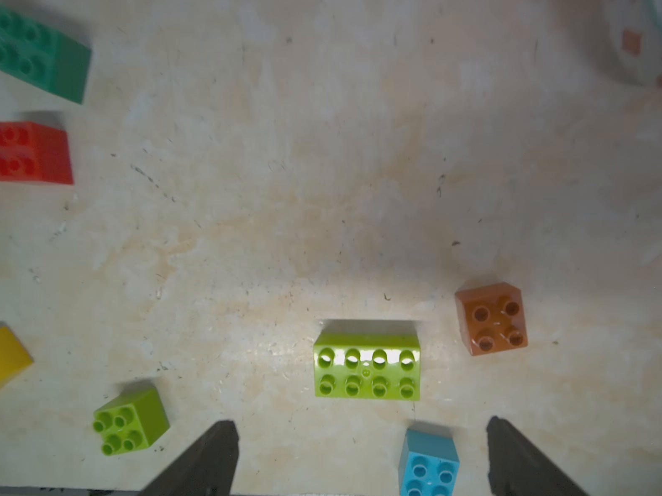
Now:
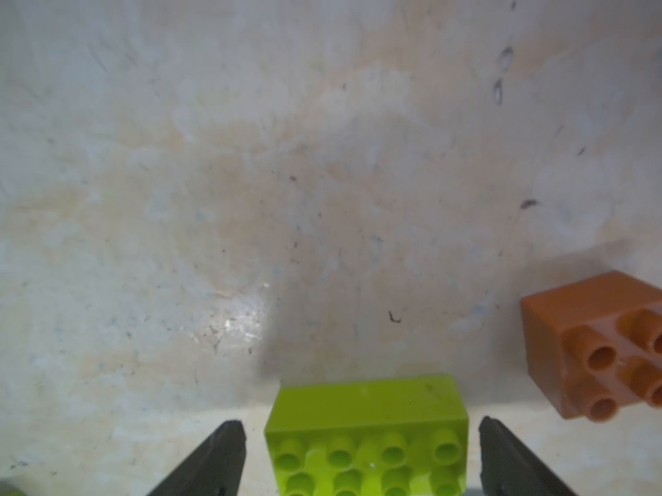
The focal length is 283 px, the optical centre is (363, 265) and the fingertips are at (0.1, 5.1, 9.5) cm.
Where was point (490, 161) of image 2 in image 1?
[437, 221]
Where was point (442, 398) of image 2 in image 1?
[409, 342]
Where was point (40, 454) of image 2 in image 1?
[176, 362]
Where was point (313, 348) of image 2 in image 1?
[342, 311]
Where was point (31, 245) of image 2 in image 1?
[215, 240]
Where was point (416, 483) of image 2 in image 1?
[390, 389]
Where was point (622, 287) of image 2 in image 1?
[501, 287]
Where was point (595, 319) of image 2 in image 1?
[481, 297]
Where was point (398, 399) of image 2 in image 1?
[385, 341]
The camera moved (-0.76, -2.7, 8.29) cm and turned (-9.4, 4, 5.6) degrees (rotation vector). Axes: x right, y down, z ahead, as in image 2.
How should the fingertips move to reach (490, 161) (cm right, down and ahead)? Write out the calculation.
Match in image 1: (437, 221)
Lens distortion: small
Without the rotation = (437, 221) rotated by (9.4, -4, -5.6) degrees = (412, 167)
Shift in x = 412 - 490 = -78 px
Pixels from centre = 412 - 363 = 49 px
Depth = (focal length * move right - pixels from centre * move ahead) / shift = (283 * (-0.76) - 49 * 8.29) / (-78) = (-215.08 - 406.21) / (-78) = -621.29 / (-78) = 8.0 cm
Right of the camera: about 3.6 cm
Down from the camera: about -2.7 cm
From the fingertips = (right, down, depth) - fingertips = (3.6, -2.7, 8.0) - (0.1, 5.1, 9.5) = (3.5, -7.8, -1.5) cm
Is that point where the fingertips would close? no
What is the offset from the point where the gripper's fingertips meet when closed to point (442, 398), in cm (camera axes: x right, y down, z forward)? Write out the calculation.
Match in image 1: (409, 342)
Lens distortion: small
Without the rotation = (409, 342) rotated by (9.4, -4, -5.6) degrees = (393, 290)
Shift in y = 290 - 398 = -108 px
Pixels from centre = 290 - 265 = 25 px
Depth = (focal length * move down - pixels from centre * move ahead) / shift = (283 * (-2.7) - 25 * 8.29) / (-108) = (-764.1 - 207.25) / (-108) = -971.35 / (-108) = 9.0 cm
Right of the camera: about 2.5 cm
Down from the camera: about 3.9 cm
From the fingertips = (right, down, depth) - fingertips = (2.5, 3.9, 9.0) - (0.1, 5.1, 9.5) = (2.4, -1.2, -0.5) cm
Is that point where the fingertips would close? maybe
